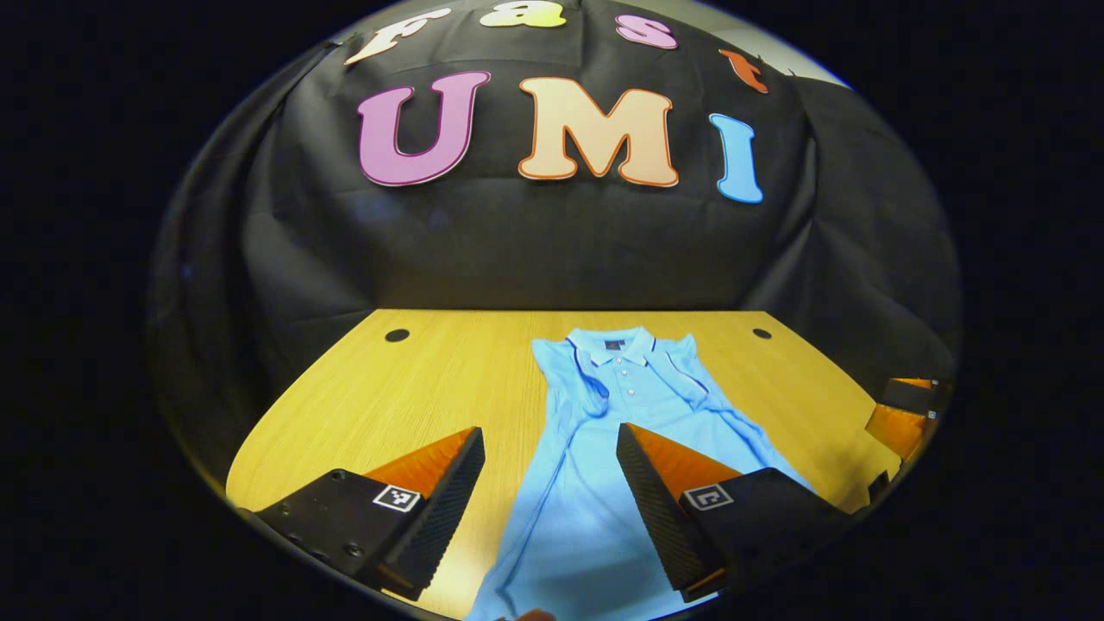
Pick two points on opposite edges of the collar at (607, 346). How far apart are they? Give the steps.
Real size ≈ 14.1 cm
Edge pixels: (574, 346), (654, 346)
Apparent size = 654 - 574 = 80 px
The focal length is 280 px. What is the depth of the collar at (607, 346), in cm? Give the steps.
Depth = focal length × real size / apparent size = 280 × 14.1 / 80 = 49.4 cm
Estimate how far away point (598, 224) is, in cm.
53.1
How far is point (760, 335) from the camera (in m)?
0.507
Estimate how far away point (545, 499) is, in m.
0.206
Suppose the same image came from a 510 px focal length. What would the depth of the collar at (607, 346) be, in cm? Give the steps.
Depth = focal length × real size / apparent size = 510 × 14.1 / 80 = 89.9 cm
